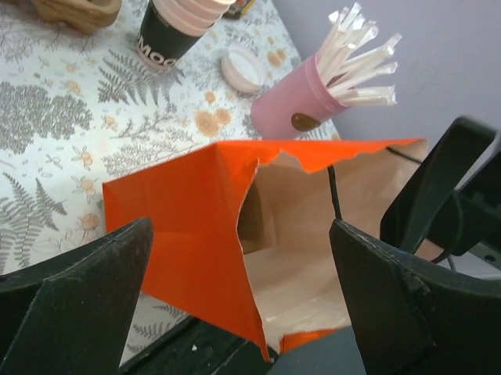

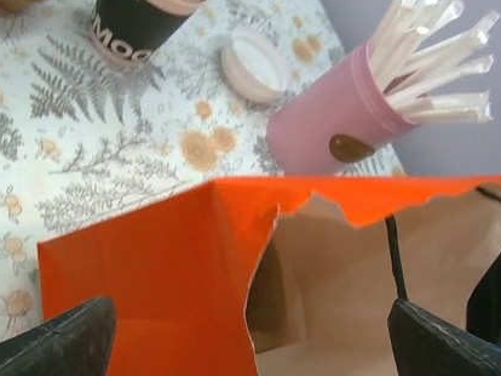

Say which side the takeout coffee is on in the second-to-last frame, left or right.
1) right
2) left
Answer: 2)
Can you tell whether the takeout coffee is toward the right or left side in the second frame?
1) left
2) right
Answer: 1)
